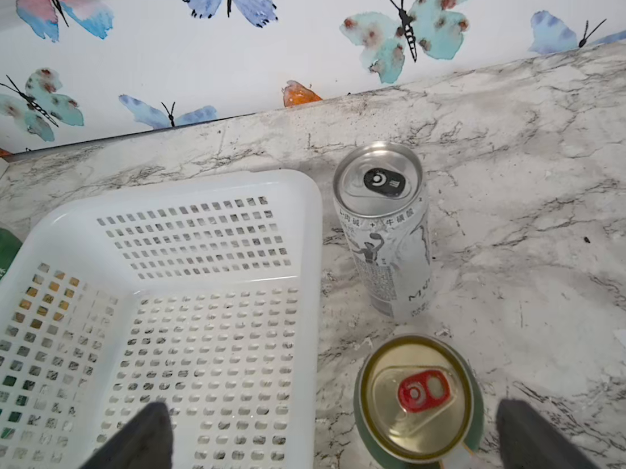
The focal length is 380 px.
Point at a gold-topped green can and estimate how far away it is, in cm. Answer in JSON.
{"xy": [419, 406], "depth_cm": 18.1}
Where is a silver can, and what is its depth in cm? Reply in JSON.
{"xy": [381, 199], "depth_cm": 21.7}
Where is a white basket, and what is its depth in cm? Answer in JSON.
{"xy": [158, 295], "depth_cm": 38.5}
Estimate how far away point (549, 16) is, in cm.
42.9
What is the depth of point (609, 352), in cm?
27.2
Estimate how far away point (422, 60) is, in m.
0.474
